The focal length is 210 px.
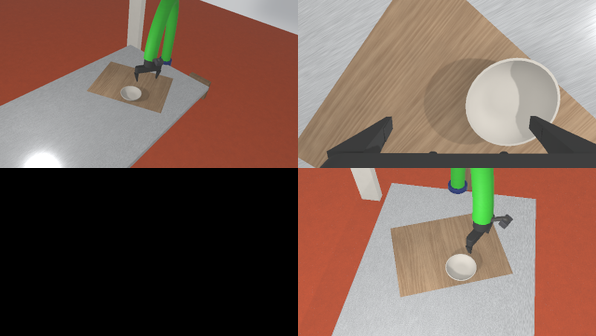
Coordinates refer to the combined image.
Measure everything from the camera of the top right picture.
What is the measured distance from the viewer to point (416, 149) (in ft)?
0.990

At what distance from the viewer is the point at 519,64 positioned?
0.843 feet

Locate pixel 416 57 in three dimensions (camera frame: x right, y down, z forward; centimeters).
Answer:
(-3.9, -3.3, 26.7)

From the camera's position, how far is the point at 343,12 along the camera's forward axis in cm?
25.1

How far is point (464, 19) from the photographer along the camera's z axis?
256 mm

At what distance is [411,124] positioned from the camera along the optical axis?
29.1 centimetres

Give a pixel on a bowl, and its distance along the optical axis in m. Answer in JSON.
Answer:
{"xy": [511, 100], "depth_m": 0.280}

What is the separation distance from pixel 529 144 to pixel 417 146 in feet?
0.536

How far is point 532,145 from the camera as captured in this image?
11.96 inches

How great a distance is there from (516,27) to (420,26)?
4.59 inches

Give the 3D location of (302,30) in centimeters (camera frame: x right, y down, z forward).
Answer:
(-17.8, -6.4, 25.5)

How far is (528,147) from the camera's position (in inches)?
11.99

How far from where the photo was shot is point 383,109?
0.933 feet
